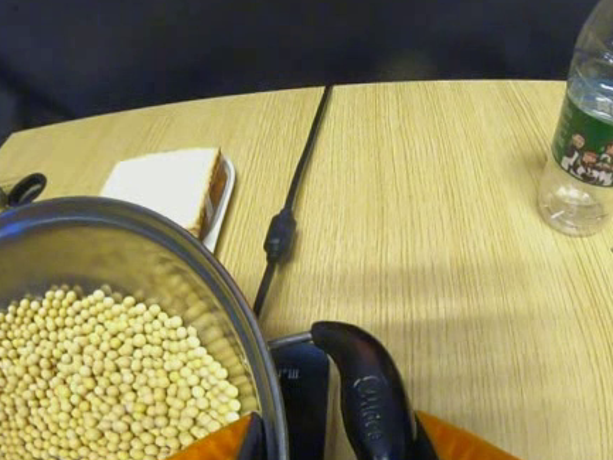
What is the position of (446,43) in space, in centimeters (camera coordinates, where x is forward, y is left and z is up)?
(45.1, -15.7, 24.0)

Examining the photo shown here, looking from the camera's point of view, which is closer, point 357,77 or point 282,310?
point 282,310

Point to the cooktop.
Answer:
(302,372)

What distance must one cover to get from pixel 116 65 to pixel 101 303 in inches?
16.88

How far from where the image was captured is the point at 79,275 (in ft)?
0.752

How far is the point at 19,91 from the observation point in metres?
0.552

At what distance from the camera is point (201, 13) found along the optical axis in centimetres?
44.1

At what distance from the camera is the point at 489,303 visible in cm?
28.3

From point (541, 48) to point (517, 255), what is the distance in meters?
0.314

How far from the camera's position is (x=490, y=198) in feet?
1.130

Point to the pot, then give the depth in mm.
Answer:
[41,224], 211 mm

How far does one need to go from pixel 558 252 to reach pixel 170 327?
0.888 feet

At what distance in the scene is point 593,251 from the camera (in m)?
0.289

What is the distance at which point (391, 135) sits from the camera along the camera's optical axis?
0.426 m

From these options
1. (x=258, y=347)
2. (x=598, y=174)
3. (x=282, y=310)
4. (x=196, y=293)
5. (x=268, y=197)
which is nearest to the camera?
(x=258, y=347)

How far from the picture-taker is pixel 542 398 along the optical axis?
230 mm

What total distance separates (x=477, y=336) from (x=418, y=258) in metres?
0.081

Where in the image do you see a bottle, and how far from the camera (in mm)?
(603, 98), 207 mm

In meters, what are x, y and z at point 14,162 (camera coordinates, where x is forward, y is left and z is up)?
(0.544, 0.423, 0.110)

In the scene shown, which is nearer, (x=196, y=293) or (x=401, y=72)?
(x=196, y=293)
